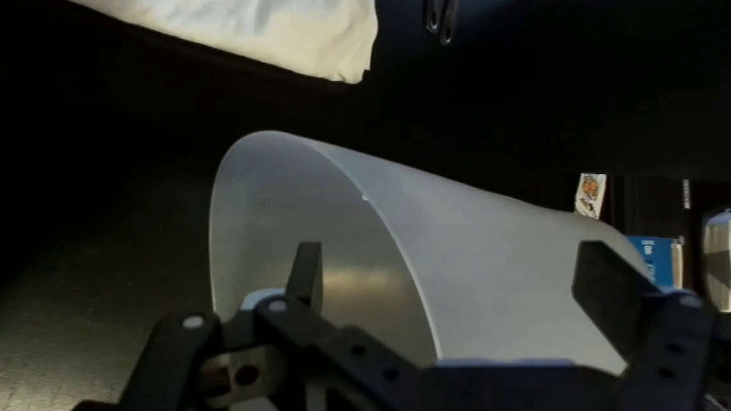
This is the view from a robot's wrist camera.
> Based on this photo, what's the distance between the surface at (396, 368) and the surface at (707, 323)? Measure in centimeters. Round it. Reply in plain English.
7 centimetres
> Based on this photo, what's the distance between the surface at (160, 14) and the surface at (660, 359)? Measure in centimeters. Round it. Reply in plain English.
32 centimetres
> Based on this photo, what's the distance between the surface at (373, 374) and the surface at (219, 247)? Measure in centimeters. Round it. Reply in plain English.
25 centimetres
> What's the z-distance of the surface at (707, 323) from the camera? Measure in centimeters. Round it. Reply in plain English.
I'd estimate 11 centimetres.
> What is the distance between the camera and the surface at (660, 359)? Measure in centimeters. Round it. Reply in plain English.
Maybe 9 centimetres.
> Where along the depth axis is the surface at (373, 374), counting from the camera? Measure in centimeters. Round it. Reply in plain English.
9 centimetres from the camera.
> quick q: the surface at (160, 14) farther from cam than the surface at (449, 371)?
Yes.
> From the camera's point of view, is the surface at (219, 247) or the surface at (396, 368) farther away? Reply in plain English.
The surface at (219, 247) is the more distant one.
